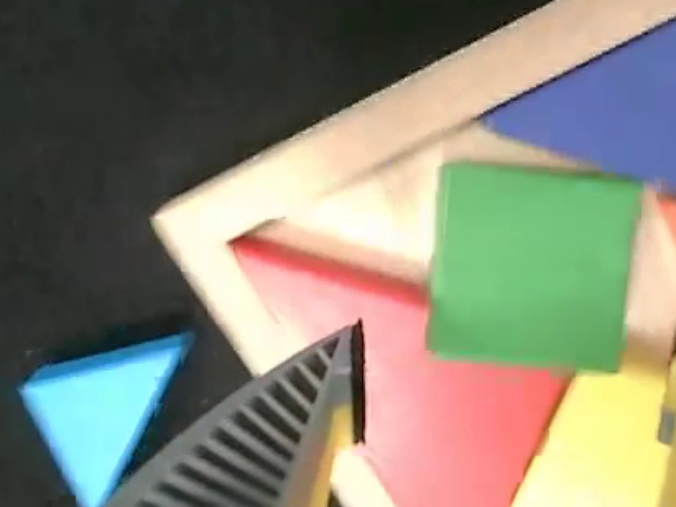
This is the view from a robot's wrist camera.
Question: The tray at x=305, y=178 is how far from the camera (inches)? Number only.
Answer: 5.3

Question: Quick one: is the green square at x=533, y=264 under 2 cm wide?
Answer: No

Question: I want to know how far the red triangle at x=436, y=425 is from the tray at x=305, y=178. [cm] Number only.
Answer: 5.5

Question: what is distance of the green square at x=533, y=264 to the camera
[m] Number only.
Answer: 0.132

